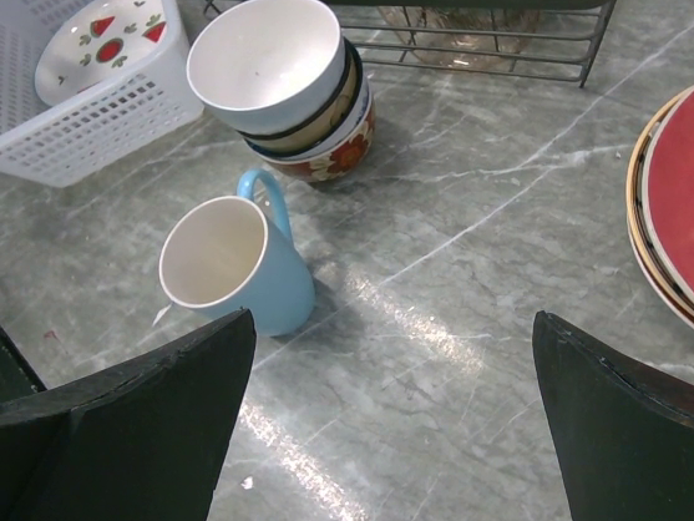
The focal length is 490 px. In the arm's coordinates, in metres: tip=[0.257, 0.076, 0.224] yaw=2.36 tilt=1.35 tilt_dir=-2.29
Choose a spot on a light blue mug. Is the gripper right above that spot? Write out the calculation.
Light blue mug: at (228, 259)
Going straight down, the gripper lands at: (480, 426)
Offset right in the image ≈ -0.179 m
Offset up in the image ≈ 0.118 m
Image right, in the arm's axes = (cos(yaw), sin(yaw)) = (cos(2.36), sin(2.36)) = (-0.710, 0.704)
Image up, in the arm's axes = (-sin(yaw), cos(yaw)) = (-0.704, -0.710)
Move = offset right · image right + offset up · image up = -0.179 · (-0.710, 0.704) + 0.118 · (-0.704, -0.710) = (0.044, -0.210) m
Goal = tip + move = (0.257, 0.076) + (0.044, -0.210) = (0.301, -0.134) m
Distance to move = √(0.044² + (-0.210)²) = 0.215 m
Lined up (within 0.02 m)? 0.215 ≥ 0.02, so no
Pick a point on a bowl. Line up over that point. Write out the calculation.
Bowl: at (267, 62)
Going straight down, the gripper lands at: (480, 426)
Offset right in the image ≈ -0.138 m
Offset up in the image ≈ 0.261 m
Image right, in the arm's axes = (cos(yaw), sin(yaw)) = (cos(2.36), sin(2.36)) = (-0.710, 0.704)
Image up, in the arm's axes = (-sin(yaw), cos(yaw)) = (-0.704, -0.710)
Move = offset right · image right + offset up · image up = -0.138 · (-0.710, 0.704) + 0.261 · (-0.704, -0.710) = (-0.086, -0.282) m
Goal = tip + move = (0.257, 0.076) + (-0.086, -0.282) = (0.171, -0.206) m
Distance to move = √((-0.086)² + (-0.282)²) = 0.295 m
Lined up before moving (within 0.02 m)? 0.295 ≥ 0.02, so no
